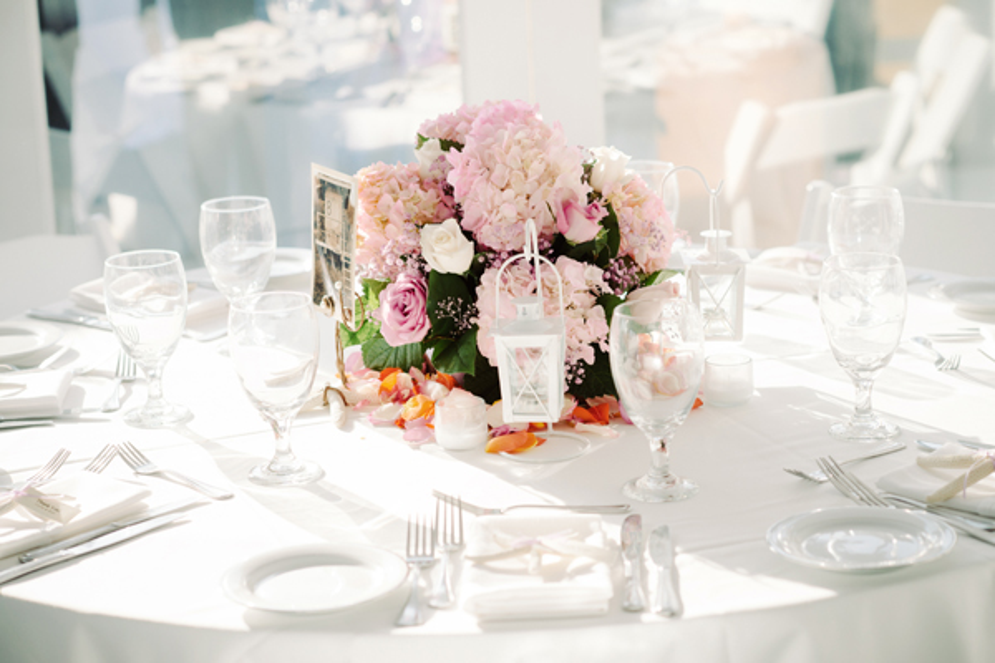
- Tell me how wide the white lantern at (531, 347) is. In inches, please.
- Around 2.6 in across.
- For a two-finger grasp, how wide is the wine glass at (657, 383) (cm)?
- 7.4 cm
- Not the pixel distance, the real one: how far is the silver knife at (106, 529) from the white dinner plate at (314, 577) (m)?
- It comes to 0.225 m.
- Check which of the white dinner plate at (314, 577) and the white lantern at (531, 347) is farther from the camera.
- The white lantern lies farther out.
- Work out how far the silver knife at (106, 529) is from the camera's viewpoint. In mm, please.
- Maybe 1349 mm.
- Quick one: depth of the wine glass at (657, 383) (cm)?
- It's about 135.3 cm away.
